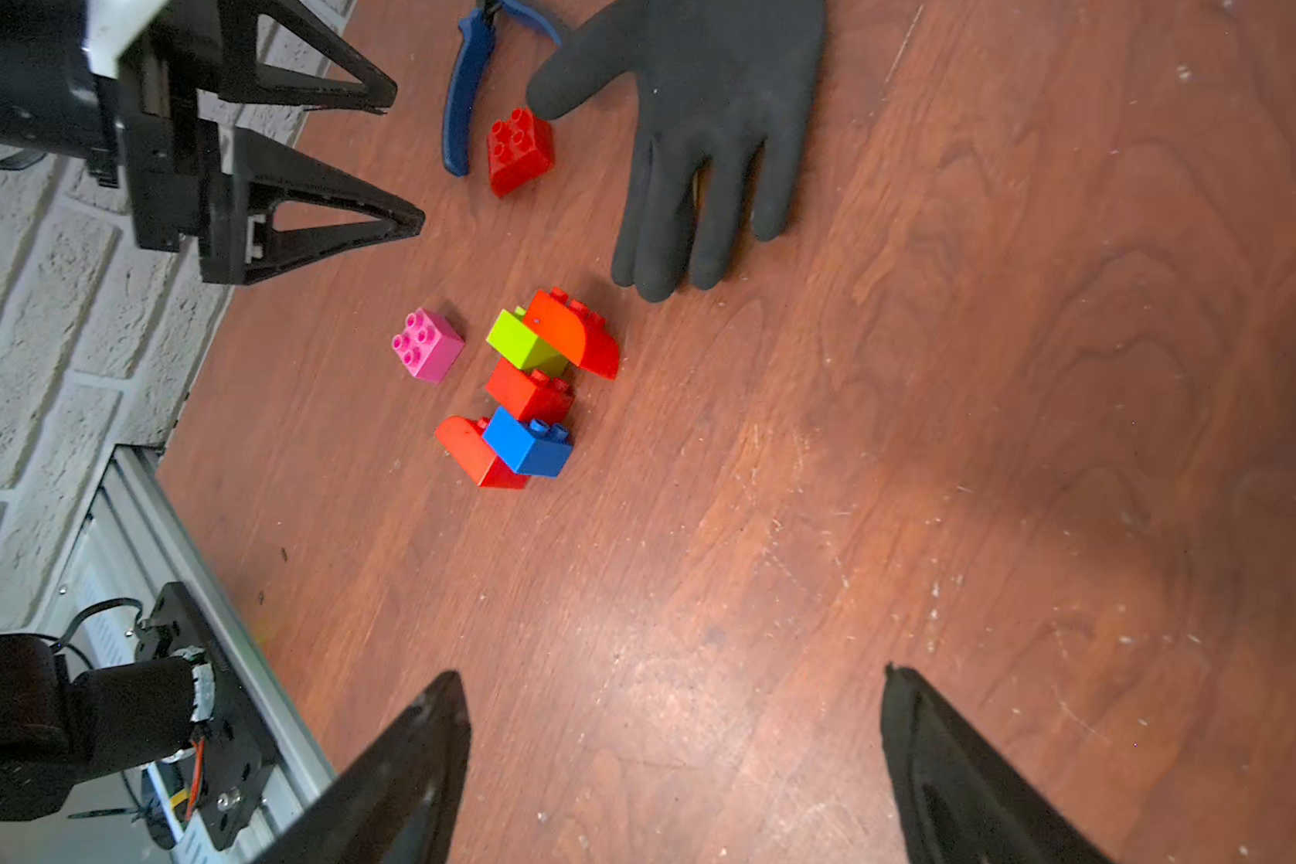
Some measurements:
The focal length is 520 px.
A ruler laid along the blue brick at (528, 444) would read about 1.7 in.
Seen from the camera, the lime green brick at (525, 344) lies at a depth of 10.6 in.
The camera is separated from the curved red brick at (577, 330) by 10.1 in.
